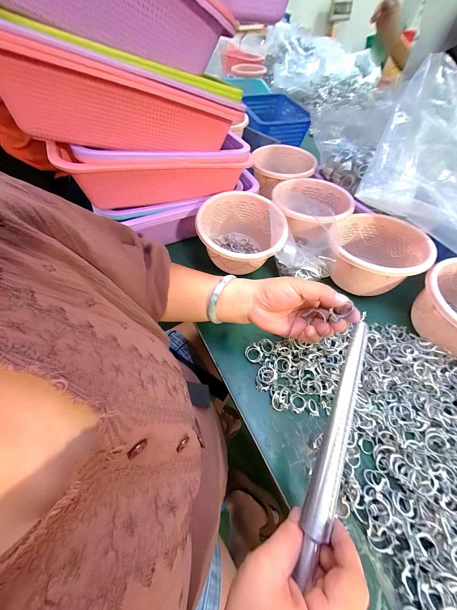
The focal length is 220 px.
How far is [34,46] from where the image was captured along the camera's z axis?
0.193 meters

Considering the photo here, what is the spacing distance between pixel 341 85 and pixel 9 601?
1363 mm

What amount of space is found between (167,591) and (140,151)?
0.422 metres

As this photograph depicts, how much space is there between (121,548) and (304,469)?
0.666 feet

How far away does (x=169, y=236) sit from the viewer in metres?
0.423

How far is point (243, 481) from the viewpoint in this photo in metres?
0.702

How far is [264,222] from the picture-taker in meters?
0.415

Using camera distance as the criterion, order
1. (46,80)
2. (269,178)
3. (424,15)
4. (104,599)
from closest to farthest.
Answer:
(104,599) → (46,80) → (269,178) → (424,15)

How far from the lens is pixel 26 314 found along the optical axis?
0.130 meters

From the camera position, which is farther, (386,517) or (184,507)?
(386,517)

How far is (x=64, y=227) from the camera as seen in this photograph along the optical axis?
163 mm

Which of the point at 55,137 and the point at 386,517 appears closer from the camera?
the point at 386,517

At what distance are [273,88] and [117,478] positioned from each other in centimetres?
124.6

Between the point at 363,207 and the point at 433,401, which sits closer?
the point at 433,401

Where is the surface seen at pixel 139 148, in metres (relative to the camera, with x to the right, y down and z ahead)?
(-0.121, -0.213, 0.296)

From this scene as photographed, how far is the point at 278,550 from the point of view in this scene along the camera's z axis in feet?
0.545

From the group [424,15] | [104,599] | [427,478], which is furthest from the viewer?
[424,15]

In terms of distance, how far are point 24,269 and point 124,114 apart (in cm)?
23.9

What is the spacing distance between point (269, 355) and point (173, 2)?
39.5 centimetres

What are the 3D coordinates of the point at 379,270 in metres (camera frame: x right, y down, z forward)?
(0.211, -0.049, 0.304)

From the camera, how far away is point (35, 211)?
0.480ft

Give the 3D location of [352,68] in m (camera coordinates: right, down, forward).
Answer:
(0.557, -1.063, 0.977)

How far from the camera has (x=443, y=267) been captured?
324 mm
